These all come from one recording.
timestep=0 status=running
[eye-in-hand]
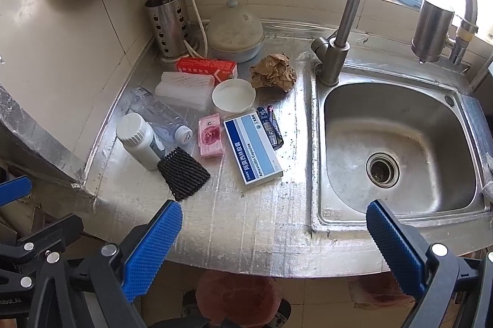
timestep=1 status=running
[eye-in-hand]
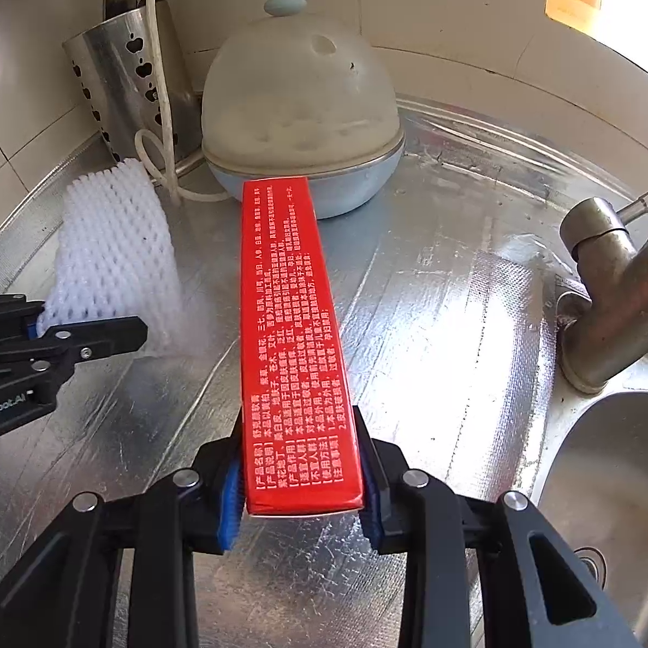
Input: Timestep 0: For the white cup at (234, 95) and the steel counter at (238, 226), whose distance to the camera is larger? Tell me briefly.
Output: The white cup, by depth.
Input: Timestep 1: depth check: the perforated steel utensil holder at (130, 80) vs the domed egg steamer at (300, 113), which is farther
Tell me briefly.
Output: The perforated steel utensil holder sits farther back.
